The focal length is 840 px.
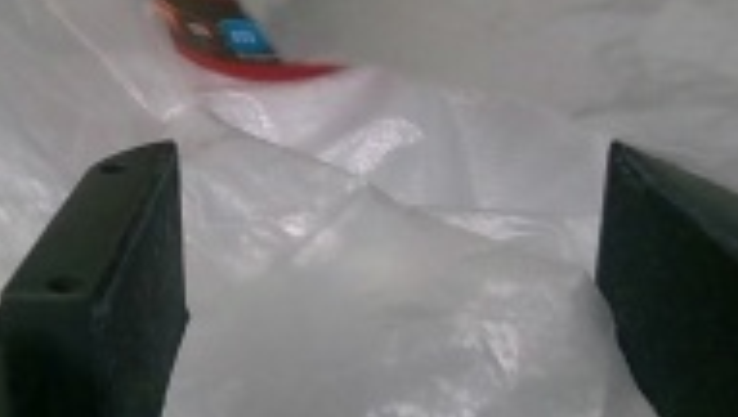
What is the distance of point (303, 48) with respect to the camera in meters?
0.156

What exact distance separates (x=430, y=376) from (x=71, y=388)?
2.76 inches

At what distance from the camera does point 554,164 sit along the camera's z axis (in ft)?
0.511

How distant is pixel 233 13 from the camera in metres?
0.149

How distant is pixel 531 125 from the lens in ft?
0.530

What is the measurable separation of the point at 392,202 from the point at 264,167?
0.081 feet

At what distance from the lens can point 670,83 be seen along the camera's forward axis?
154 mm

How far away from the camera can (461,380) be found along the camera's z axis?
0.125 metres

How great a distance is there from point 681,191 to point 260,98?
0.307 ft

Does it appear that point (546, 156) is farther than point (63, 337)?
Yes

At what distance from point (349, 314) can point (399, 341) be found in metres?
0.010

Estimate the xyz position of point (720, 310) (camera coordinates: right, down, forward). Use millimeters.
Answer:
(32, 9, 80)

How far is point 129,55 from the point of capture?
0.552ft

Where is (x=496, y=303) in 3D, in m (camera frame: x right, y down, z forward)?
(0.019, 0.014, 0.127)

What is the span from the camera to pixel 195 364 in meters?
0.136

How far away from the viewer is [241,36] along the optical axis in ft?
0.507

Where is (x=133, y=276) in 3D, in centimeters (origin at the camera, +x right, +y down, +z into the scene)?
(-2.2, 0.6, 7.6)

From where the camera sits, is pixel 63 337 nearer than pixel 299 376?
Yes

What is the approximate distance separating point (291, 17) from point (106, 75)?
44 millimetres

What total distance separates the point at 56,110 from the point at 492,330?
97 mm

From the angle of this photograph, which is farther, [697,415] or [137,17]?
[137,17]
